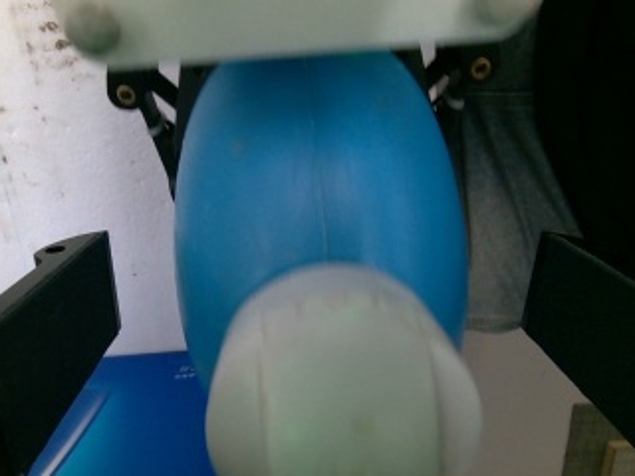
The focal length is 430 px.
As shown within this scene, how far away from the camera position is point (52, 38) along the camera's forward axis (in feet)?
0.839

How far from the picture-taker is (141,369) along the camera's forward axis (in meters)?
0.295

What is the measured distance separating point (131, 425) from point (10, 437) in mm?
204

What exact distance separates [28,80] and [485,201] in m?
0.373

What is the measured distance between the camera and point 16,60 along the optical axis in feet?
0.840

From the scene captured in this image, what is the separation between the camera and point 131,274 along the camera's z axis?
30.0cm

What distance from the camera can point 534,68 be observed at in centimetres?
36.7

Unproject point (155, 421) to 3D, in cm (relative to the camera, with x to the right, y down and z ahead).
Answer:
(-9.4, 10.6, 24.1)

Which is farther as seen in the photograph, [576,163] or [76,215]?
[576,163]

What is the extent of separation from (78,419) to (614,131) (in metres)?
0.417

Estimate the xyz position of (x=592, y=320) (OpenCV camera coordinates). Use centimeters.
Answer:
(5.1, 1.5, 8.4)

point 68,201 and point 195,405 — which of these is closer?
point 195,405

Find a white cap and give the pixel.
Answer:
(342, 381)

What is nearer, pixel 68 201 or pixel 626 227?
pixel 68 201

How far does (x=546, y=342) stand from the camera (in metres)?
0.096

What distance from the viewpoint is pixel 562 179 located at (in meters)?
0.373

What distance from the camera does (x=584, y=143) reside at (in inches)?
13.81

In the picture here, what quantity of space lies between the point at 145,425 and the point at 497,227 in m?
0.331
